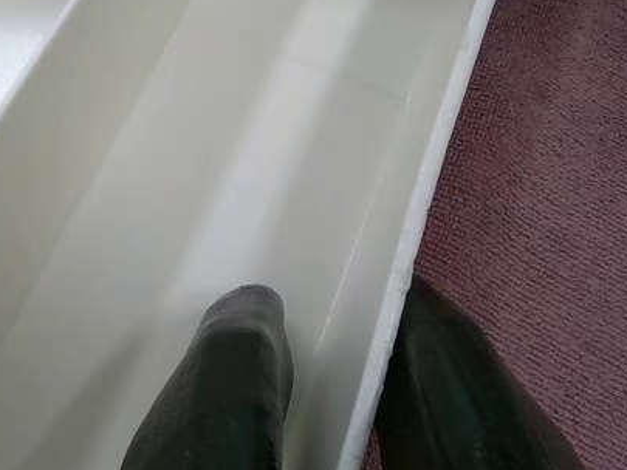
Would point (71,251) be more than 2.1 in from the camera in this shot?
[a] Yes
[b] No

[a]

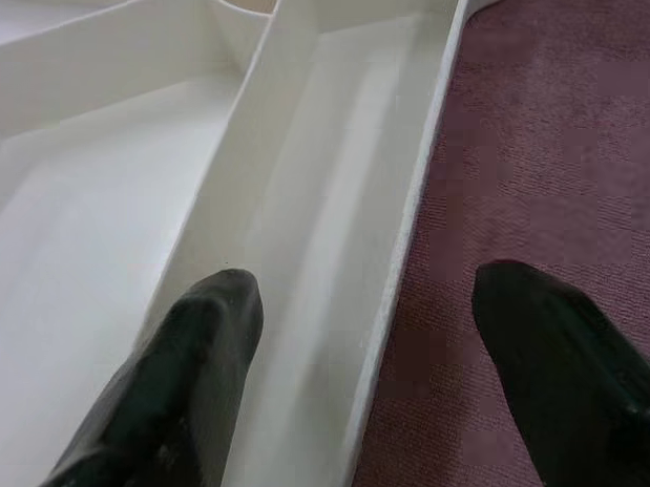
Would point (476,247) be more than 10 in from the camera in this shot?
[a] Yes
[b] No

[b]

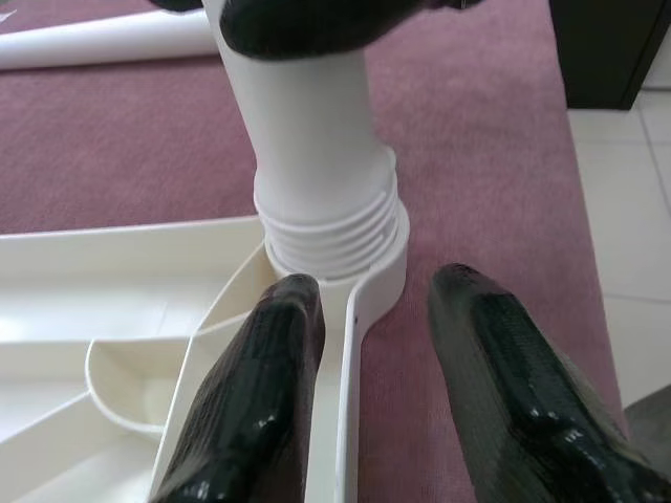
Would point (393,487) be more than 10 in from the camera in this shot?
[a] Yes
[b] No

[b]

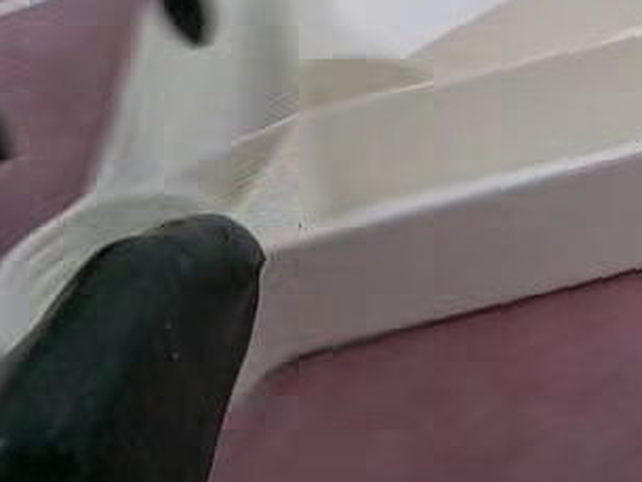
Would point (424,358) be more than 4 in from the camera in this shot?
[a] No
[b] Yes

[b]

